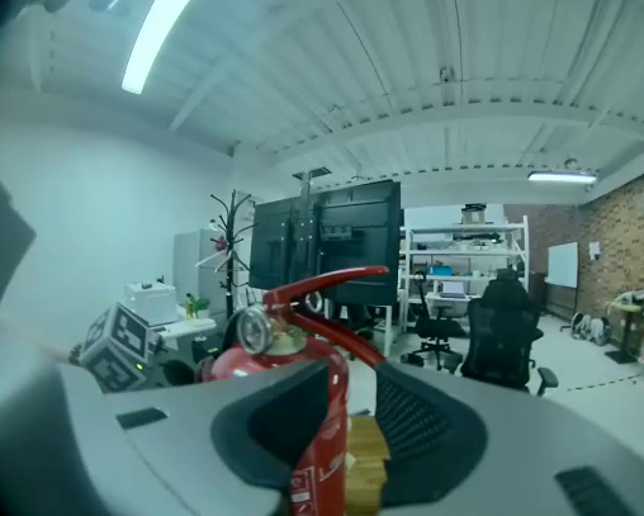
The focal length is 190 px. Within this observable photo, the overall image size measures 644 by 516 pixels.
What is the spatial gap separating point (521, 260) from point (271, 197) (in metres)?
4.268

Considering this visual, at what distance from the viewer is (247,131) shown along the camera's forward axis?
7.356 ft

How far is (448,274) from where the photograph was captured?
261.7cm

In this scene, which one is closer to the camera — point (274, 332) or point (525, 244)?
point (274, 332)

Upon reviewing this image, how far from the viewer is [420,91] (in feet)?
4.570

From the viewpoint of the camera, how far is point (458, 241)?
283.5 cm

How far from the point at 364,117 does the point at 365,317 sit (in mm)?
2410

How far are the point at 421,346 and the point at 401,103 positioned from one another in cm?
301.8

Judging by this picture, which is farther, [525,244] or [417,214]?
[417,214]

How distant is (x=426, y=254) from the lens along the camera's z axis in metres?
2.961

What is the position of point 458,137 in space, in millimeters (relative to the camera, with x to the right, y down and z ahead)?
(1738, -1625, 1890)

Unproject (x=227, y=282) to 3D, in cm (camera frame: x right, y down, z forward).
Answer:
(-69.5, 17.3, 135.6)

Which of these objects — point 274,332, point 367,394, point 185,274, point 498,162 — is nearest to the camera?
point 274,332

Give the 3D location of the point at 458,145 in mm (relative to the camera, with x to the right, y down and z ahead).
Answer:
(1849, -1615, 2037)

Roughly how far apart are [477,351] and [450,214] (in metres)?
3.077

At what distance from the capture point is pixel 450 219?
10.482 feet

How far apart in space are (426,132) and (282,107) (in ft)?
5.842

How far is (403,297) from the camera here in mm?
2908

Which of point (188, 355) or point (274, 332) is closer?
point (274, 332)

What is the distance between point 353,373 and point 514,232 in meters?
3.329

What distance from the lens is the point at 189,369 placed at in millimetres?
259

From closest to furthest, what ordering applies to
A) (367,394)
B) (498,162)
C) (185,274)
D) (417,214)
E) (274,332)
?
(274,332) < (367,394) < (185,274) < (498,162) < (417,214)

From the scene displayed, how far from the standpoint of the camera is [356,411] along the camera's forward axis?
4.178 feet
